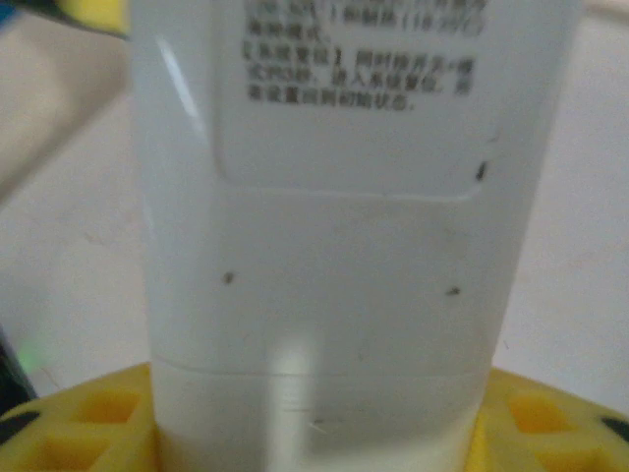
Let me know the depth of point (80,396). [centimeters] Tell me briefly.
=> Point (80,396) sits 6.8 cm from the camera.
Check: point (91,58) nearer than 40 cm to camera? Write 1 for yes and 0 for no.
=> 0
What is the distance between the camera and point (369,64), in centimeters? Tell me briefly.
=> The distance between the lens and point (369,64) is 4.5 cm.
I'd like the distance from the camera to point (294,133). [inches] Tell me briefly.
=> The range from the camera to point (294,133) is 1.9 in.
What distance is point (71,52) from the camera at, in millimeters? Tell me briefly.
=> The camera sees point (71,52) at a depth of 574 mm.
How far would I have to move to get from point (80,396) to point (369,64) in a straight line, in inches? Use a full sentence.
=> The real-world distance between point (80,396) and point (369,64) is approximately 2.8 in.
